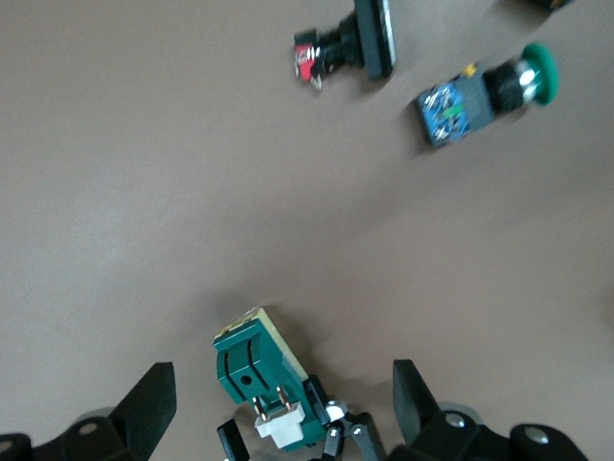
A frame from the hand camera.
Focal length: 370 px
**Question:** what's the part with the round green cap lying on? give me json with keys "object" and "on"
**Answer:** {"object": "part with the round green cap", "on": "plain greyish surface"}

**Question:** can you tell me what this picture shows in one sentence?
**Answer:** a black two-fingered gripper reaches in from the bottom over a plain greyish surface with a few small electrical-looking parts scattered on it, including a teal one near the fingers and one with a round green cap.

**Question:** What is the true 3D distance from the spot at pixel (x=231, y=266) to the point near (x=347, y=49), in centimeters? A rough figure will do.
**Answer:** approx. 18 centimeters

**Question:** How far into the scene is the point near (x=347, y=49), counting from the camera, in centimeters? A rough figure will do.
**Answer:** approx. 23 centimeters

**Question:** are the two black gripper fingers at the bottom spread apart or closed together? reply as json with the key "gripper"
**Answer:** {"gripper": "spread apart"}

